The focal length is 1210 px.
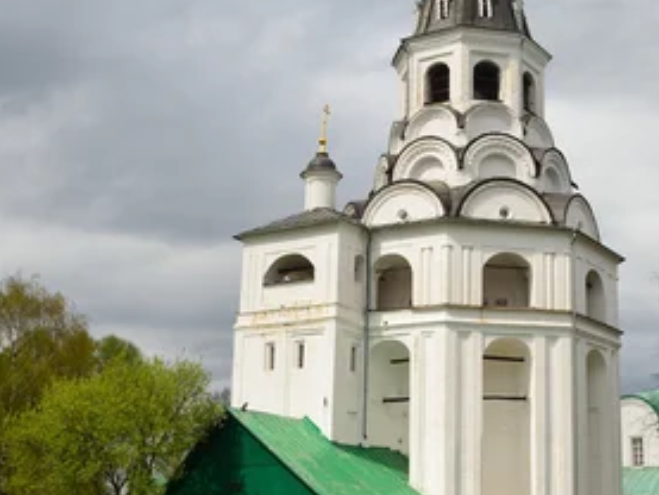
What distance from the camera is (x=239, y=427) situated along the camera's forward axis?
3195cm

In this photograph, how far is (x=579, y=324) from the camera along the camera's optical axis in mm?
35553

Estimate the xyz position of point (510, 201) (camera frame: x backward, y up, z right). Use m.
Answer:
(-36.00, 1.39, 5.43)

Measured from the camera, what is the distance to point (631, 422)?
5762 centimetres

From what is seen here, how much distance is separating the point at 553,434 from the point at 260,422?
27.2 feet

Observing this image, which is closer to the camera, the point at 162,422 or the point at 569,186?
the point at 162,422

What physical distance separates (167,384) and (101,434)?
207 centimetres

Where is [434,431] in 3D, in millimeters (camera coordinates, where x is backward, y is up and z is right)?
(-33469, -5086, 2902)

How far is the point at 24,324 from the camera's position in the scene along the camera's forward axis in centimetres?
4321

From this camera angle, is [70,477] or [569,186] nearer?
[70,477]

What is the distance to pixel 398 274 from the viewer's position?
3830cm

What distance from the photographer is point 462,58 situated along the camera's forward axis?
3869 cm

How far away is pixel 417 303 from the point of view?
115 feet

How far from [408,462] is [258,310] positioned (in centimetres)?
630

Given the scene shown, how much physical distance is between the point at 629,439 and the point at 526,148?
24.9m

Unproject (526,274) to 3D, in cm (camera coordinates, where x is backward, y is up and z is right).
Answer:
(-3796, -87, 625)

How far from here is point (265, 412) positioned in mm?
34605

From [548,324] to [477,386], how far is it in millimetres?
2884

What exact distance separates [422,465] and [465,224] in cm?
693

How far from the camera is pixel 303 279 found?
36.5 m
